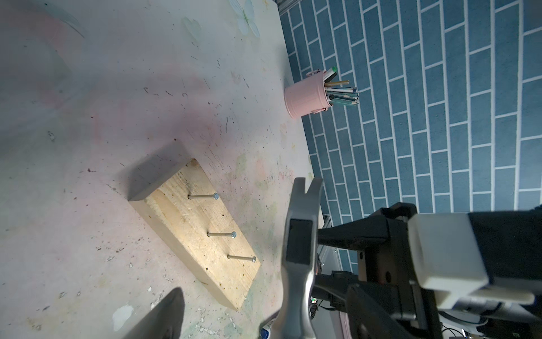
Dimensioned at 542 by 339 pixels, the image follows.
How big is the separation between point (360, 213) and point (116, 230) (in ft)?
2.471

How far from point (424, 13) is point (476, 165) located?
398mm

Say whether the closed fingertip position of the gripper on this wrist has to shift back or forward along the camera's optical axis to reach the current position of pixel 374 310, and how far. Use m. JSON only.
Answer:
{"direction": "back", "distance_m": 0.021}

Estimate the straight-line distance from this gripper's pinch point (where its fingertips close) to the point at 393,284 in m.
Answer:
0.114

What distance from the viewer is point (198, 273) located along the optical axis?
9.95 inches

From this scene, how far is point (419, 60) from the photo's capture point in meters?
0.513

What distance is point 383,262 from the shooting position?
0.166 m

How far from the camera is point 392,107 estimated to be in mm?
576

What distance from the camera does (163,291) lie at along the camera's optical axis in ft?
0.762

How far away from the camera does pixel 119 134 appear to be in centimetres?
21.1

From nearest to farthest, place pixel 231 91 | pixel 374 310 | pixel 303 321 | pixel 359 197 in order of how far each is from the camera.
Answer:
pixel 374 310 → pixel 303 321 → pixel 231 91 → pixel 359 197

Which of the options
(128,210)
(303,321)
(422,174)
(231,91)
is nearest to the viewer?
(303,321)

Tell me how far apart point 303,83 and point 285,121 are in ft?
0.349

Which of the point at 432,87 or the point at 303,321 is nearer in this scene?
the point at 303,321

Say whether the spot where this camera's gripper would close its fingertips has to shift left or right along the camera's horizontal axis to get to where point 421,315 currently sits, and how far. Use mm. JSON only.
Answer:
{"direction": "right", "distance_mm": 109}

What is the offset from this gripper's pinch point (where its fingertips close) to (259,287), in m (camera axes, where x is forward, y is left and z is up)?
(0.286, 0.012, -0.148)

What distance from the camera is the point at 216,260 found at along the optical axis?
0.254 m

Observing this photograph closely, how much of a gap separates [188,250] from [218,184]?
121 mm

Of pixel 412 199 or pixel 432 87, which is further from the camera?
pixel 412 199

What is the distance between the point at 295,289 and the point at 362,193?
0.688 m

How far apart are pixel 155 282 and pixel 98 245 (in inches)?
2.94

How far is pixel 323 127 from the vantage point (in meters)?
0.699

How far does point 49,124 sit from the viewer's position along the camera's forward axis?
168 millimetres

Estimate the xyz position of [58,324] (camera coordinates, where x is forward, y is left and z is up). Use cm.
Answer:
(16.1, 17.7, -11.3)

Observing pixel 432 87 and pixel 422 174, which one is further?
pixel 422 174

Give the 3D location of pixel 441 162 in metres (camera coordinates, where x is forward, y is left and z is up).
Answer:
(0.557, -0.520, 0.052)

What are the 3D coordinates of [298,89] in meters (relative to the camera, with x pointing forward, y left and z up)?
(0.532, -0.094, 0.240)
